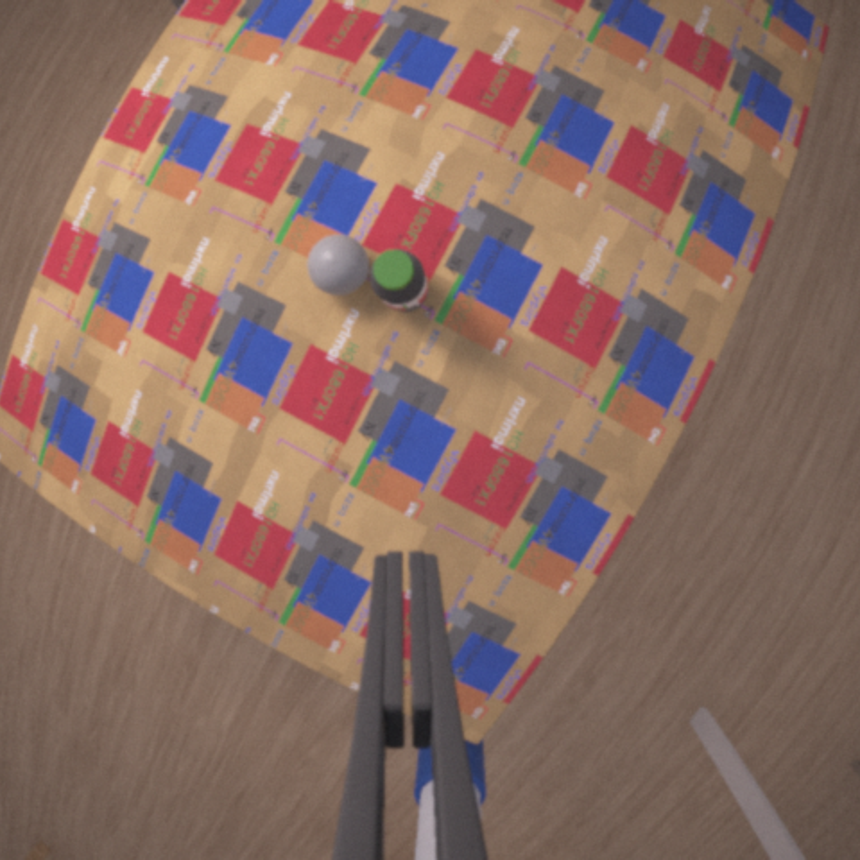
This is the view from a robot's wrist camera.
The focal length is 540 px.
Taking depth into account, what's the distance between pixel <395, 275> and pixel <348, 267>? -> 7.9 cm
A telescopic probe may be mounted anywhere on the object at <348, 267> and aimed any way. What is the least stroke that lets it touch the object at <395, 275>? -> 1.1 cm
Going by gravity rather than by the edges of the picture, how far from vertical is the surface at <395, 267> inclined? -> 90 degrees
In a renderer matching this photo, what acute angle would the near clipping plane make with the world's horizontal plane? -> 7 degrees
